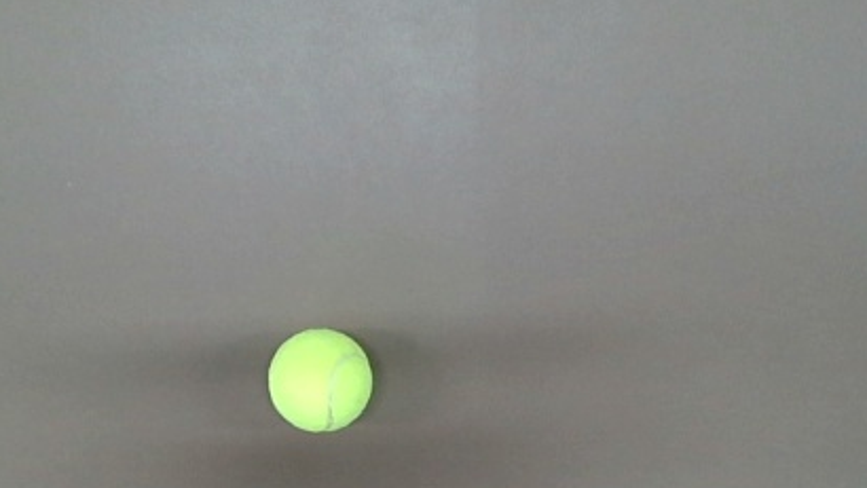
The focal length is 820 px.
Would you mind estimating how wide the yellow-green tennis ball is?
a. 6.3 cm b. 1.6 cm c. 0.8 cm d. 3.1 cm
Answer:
a
